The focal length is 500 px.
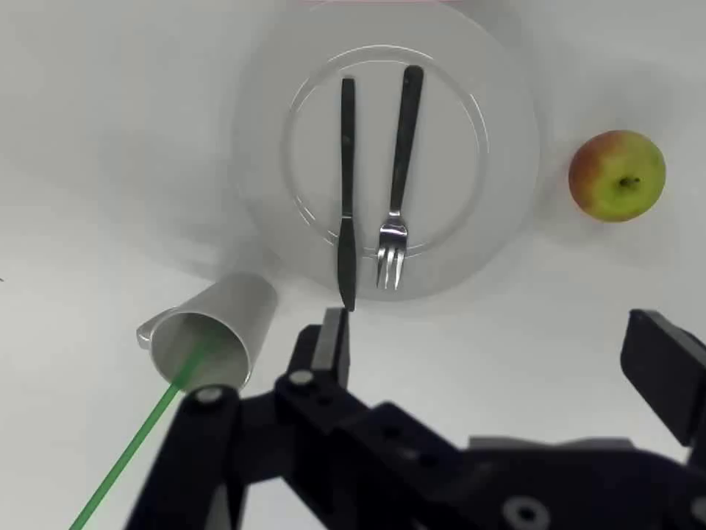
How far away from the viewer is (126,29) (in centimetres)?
43.9

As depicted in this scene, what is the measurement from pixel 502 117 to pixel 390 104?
0.091 metres

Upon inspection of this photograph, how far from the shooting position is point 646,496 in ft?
0.242

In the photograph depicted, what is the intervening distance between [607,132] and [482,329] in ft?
0.684

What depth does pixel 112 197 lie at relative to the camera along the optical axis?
504 mm

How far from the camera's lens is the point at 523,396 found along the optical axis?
0.500m

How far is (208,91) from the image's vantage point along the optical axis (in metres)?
0.445

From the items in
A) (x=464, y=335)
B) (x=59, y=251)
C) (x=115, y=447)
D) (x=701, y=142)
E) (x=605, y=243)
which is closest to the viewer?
(x=701, y=142)

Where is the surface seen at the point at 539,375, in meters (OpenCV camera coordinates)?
(0.185, 0.109, 0.487)

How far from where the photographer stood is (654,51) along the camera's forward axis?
36.3cm

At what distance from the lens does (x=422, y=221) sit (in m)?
0.444

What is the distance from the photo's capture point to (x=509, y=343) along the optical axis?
480mm

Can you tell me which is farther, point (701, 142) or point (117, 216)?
point (117, 216)

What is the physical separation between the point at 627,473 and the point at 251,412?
75 millimetres

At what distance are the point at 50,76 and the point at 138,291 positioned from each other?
215 mm

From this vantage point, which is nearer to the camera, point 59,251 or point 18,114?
point 18,114

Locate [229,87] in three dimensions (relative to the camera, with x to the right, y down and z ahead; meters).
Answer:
(-0.106, -0.152, 0.440)

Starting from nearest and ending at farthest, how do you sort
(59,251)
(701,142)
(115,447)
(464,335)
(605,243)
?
(701,142) < (605,243) < (464,335) < (59,251) < (115,447)

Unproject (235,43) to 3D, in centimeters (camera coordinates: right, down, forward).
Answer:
(-9.6, -18.4, 42.5)

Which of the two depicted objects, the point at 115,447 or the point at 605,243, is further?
the point at 115,447

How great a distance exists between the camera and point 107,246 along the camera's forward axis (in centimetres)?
52.7

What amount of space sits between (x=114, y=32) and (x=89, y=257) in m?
0.223

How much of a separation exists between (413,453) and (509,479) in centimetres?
1.6
